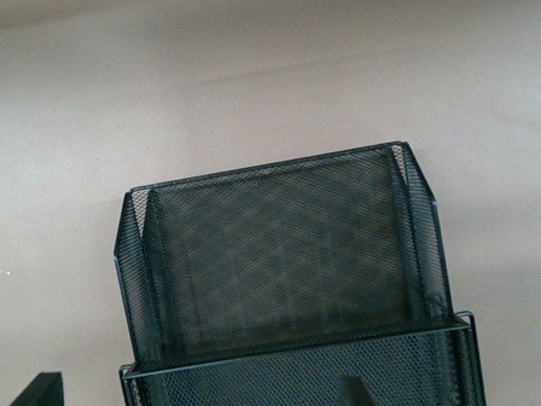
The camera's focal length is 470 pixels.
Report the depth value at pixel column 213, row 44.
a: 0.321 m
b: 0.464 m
b: 0.464 m
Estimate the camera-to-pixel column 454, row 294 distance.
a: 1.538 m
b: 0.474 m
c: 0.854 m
b: 0.474 m
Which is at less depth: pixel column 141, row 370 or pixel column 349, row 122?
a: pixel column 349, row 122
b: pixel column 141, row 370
b: pixel column 141, row 370
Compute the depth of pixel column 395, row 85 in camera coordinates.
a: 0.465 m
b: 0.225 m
a: 0.465 m
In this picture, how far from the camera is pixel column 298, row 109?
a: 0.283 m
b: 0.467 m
b: 0.467 m
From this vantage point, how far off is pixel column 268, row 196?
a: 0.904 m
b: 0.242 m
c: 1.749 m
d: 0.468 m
d: 0.468 m
